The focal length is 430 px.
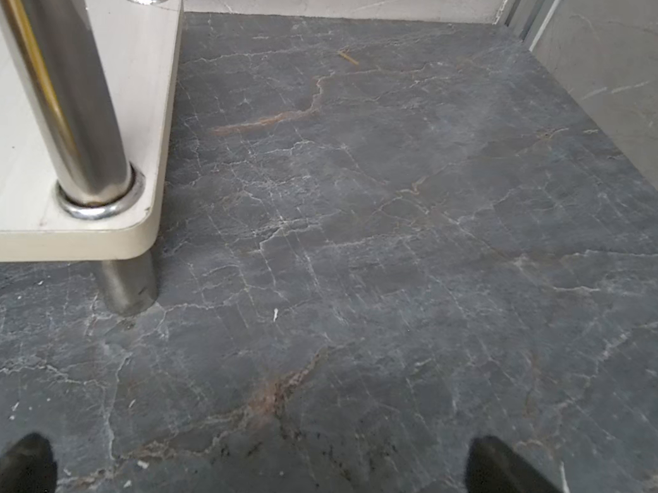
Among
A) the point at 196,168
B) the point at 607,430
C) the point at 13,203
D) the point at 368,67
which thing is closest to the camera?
the point at 13,203

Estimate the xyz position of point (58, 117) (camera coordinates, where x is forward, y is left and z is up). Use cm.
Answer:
(10.9, 7.8, 3.5)

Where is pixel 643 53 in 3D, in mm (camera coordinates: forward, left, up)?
(378, -250, 148)

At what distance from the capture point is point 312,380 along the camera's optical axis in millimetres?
190

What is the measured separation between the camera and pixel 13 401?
0.516 feet

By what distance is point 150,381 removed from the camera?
17.4 centimetres

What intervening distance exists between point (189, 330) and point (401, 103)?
8.99 inches

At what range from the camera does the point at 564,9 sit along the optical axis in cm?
43.7

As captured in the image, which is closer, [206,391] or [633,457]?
[206,391]

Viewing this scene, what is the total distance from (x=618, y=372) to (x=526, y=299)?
4.6cm

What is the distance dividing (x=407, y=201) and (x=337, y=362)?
0.362 feet

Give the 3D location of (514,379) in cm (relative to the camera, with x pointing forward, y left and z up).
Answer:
(21.1, -8.0, -5.5)

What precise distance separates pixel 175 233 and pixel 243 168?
6.1 cm

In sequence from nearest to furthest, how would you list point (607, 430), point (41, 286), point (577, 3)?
point (41, 286)
point (607, 430)
point (577, 3)

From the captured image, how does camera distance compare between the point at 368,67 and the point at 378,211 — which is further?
the point at 368,67

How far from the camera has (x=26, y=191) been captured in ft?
0.450

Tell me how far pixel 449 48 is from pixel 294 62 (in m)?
0.148

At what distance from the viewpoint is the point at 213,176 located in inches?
9.76

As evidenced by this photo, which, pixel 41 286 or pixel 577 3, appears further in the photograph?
pixel 577 3

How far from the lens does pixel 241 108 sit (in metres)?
0.293

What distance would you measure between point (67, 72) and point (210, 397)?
0.128 meters

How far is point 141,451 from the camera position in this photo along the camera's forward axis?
0.159 meters

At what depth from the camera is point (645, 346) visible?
237 mm
